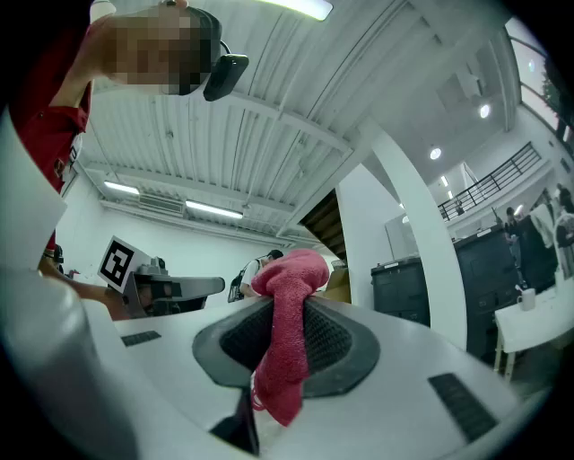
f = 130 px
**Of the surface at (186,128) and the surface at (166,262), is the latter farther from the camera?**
yes

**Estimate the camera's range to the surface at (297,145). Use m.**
1.70

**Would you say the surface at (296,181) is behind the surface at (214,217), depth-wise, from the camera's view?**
no

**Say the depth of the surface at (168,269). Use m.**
2.62

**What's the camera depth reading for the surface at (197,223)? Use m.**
3.16

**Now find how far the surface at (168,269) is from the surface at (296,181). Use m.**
3.65

